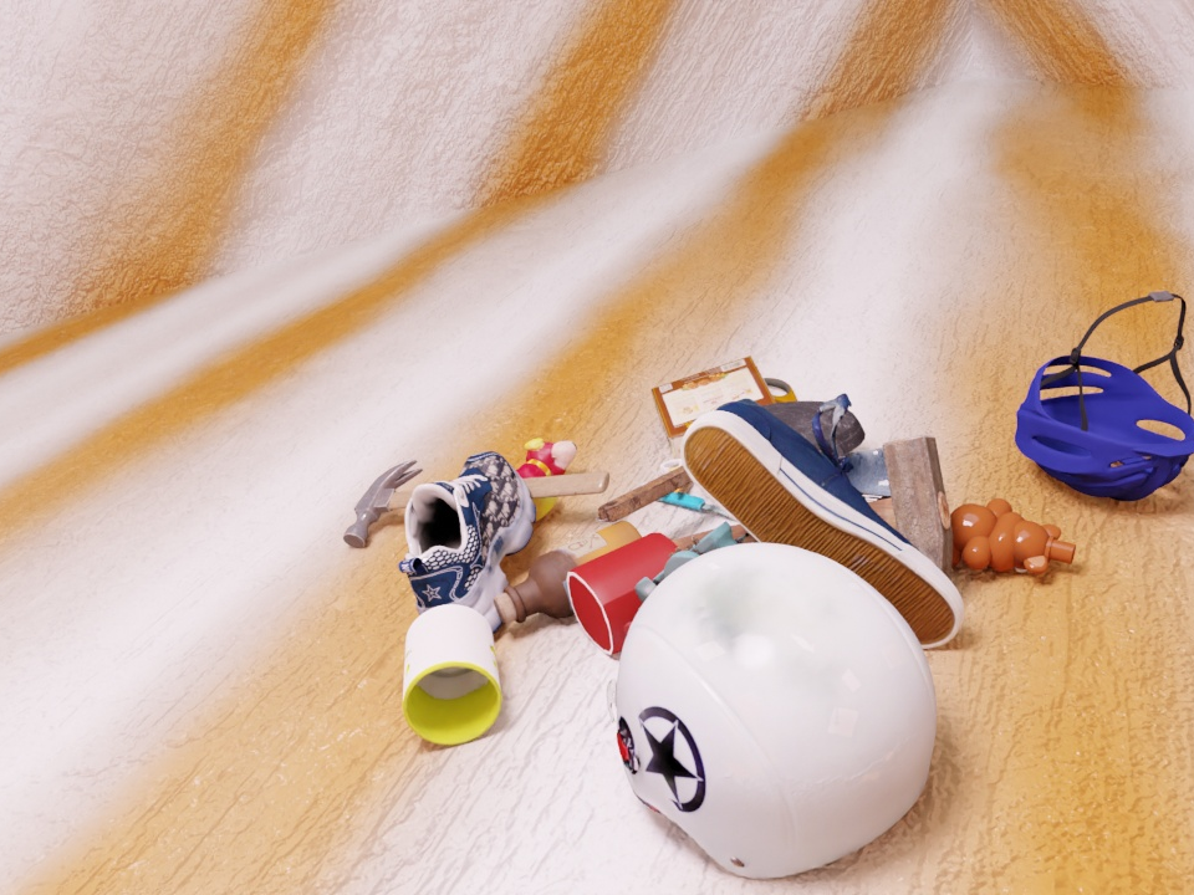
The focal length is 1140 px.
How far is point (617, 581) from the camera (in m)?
1.036
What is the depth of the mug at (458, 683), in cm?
101.5
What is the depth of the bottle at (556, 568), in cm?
114.0
